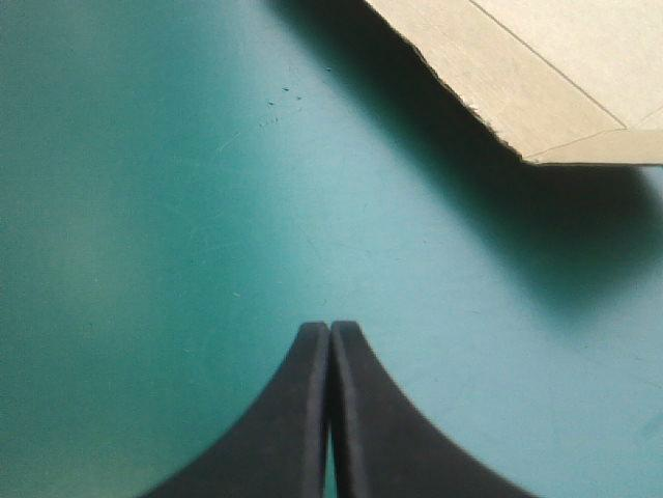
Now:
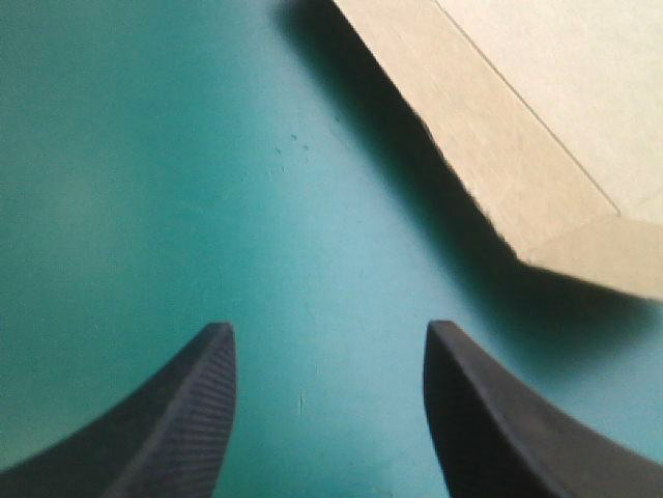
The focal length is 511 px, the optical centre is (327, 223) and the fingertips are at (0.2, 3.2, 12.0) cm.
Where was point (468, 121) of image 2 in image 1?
[461, 48]
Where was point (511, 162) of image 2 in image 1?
[509, 82]
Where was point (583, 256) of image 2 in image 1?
[592, 151]
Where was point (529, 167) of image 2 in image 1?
[528, 87]
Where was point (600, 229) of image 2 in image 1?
[607, 137]
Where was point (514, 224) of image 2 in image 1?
[516, 132]
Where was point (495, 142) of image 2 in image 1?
[490, 66]
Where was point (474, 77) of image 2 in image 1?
[465, 15]
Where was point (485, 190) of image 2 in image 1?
[484, 103]
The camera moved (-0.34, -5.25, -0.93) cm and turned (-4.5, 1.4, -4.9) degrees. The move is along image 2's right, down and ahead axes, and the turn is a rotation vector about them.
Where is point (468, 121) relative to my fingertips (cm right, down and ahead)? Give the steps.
Match in image 1: (461, 48)
Lens distortion: small
With the camera's turn undone = (461, 48) rotated by (4.5, -1.4, 4.9) degrees = (468, 15)
Parallax in y = 15 - 121 = -106 px
Pixels from centre = 15 - 223 = -208 px
Depth = (focal length * move down - pixels from centre * move ahead) / parallax = (511 * (-5.25) - (-208) * (-0.93)) / (-106) = (-2682.75 - 193.44) / (-106) = -2876.19 / (-106) = 27.1 cm
Right of the camera = (x - centre x) * depth / focal length = (468 - 327) * 27.1 / 511 = 7.5 cm
Down from the camera = (y - centre y) * depth / focal length = (121 - 223) * 27.1 / 511 = -5.4 cm
Offset = (right, down, depth) - fingertips = (7.5, -5.4, 27.1) - (0.2, 3.2, 12.0) = (7.3, -8.6, 15.1) cm
If I closed now, would that point be between the fingertips? no
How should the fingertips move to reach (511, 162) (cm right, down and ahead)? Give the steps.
Match in image 1: (509, 82)
Lens distortion: small
With the camera's turn undone = (509, 82) rotated by (4.5, -1.4, 4.9) degrees = (512, 55)
Parallax in y = 55 - 162 = -107 px
Pixels from centre = 55 - 223 = -168 px
Depth = (focal length * move down - pixels from centre * move ahead) / parallax = (511 * (-5.25) - (-168) * (-0.93)) / (-107) = (-2682.75 - 156.24) / (-107) = -2838.99 / (-107) = 26.5 cm
Right of the camera = (x - centre x) * depth / focal length = (511 - 327) * 26.5 / 511 = 9.5 cm
Down from the camera = (y - centre y) * depth / focal length = (162 - 223) * 26.5 / 511 = -3.2 cm
Offset = (right, down, depth) - fingertips = (9.5, -3.2, 26.5) - (0.2, 3.2, 12.0) = (9.3, -6.4, 14.5) cm
If I closed now, would that point be between the fingertips? no
